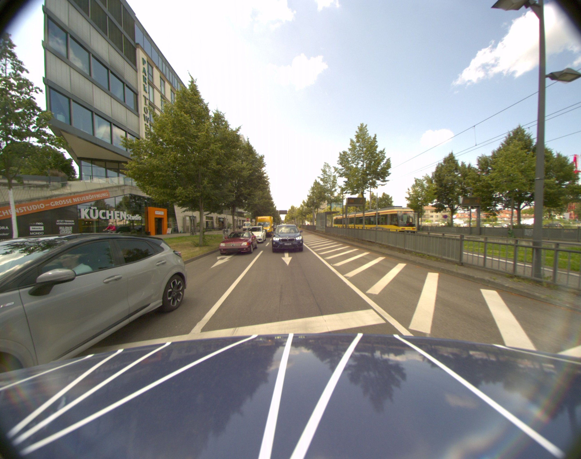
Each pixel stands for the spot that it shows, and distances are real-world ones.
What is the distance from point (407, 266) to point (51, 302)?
8.72 meters

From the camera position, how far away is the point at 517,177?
14319mm

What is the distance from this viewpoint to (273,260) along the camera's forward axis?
994 centimetres

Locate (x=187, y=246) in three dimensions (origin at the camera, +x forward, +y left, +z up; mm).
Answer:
(15622, 8015, -1113)

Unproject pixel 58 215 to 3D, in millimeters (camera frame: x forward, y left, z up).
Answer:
(17569, 20086, 1409)

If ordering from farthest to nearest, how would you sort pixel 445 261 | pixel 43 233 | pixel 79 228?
pixel 79 228, pixel 43 233, pixel 445 261

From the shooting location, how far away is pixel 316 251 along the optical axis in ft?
41.5

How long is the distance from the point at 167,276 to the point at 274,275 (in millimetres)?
3678

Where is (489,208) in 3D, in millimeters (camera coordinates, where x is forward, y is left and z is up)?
(28681, -27879, 3197)

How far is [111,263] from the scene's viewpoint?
9.20ft

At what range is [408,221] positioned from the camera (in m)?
22.6

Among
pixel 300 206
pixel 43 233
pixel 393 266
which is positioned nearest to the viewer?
pixel 393 266

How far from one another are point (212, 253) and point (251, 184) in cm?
1202

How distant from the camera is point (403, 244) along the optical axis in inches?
363

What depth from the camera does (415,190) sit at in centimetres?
2502

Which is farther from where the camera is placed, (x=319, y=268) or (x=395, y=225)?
(x=395, y=225)

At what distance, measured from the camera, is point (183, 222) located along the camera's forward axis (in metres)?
38.2

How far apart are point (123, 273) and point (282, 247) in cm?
843

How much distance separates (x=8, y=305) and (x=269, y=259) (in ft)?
28.4

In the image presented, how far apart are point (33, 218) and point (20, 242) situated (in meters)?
1.97

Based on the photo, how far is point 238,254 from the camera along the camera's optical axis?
1106 cm

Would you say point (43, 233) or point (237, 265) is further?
point (43, 233)
